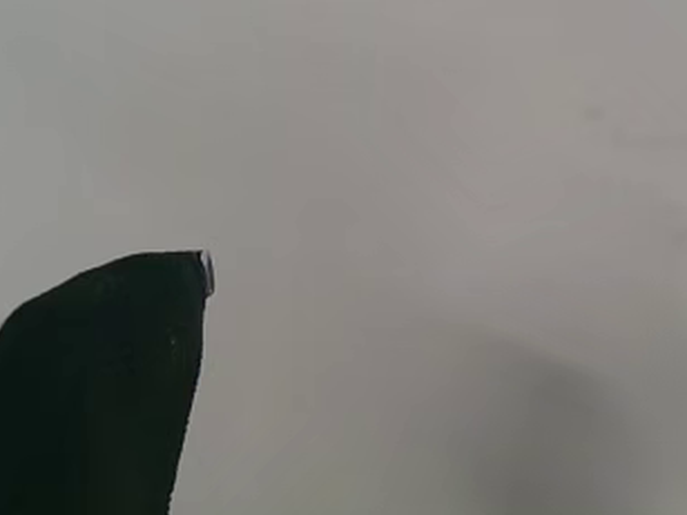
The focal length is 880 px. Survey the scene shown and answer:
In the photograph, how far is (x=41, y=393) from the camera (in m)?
0.068

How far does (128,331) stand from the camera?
8.3 centimetres

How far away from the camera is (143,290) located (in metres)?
0.089

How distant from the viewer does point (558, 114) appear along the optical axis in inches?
7.06

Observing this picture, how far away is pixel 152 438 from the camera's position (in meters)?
0.086

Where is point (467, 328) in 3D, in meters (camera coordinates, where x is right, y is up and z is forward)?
(0.019, -0.011, 0.134)

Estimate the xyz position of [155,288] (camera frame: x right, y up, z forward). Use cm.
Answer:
(-1.8, -0.3, 9.1)

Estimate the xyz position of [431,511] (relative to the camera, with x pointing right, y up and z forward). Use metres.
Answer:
(0.012, -0.033, 0.115)

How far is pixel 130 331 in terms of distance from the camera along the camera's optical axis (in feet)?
0.274

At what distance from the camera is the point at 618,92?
0.607 feet

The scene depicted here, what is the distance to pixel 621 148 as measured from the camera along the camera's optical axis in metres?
0.172

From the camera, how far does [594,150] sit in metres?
0.171
